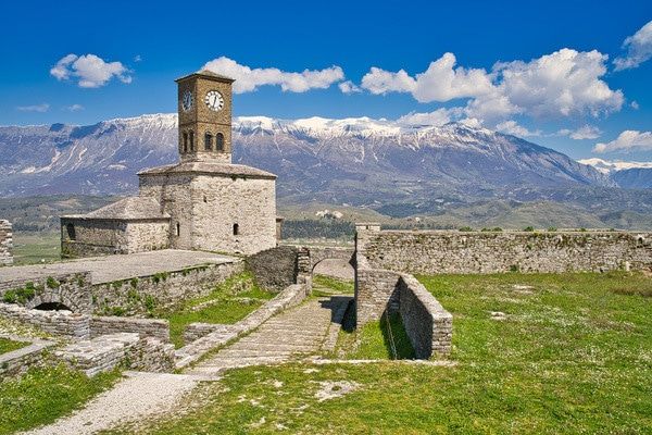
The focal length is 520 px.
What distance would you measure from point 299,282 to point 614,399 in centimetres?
2593

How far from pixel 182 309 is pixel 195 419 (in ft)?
64.5

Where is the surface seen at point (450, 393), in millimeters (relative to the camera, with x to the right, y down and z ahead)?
(2182, 3078, 9125)

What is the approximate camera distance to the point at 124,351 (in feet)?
36.2

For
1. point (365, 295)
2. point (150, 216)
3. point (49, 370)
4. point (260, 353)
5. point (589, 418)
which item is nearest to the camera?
point (589, 418)

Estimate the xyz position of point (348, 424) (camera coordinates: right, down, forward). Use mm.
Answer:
(337, 3133, 7875)

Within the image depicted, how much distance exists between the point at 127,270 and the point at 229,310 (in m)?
5.76

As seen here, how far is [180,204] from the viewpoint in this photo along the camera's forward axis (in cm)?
3972

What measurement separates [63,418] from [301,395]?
3868mm

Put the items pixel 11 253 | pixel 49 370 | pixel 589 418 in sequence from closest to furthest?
1. pixel 589 418
2. pixel 49 370
3. pixel 11 253

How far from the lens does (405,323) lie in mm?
15938

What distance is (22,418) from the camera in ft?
26.7

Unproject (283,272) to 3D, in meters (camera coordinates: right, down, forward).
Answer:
(-2.90, 3.71, 35.16)

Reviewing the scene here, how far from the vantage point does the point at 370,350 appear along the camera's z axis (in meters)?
14.9

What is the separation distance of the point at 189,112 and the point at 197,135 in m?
2.49

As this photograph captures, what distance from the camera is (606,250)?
22672 millimetres

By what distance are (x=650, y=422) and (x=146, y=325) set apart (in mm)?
13841

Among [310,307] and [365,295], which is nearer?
[365,295]

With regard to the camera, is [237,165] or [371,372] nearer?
[371,372]

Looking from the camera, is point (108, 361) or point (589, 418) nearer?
point (589, 418)

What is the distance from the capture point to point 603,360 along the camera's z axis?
1099 cm

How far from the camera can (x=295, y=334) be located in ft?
60.2

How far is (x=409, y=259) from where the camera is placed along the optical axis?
22656 millimetres
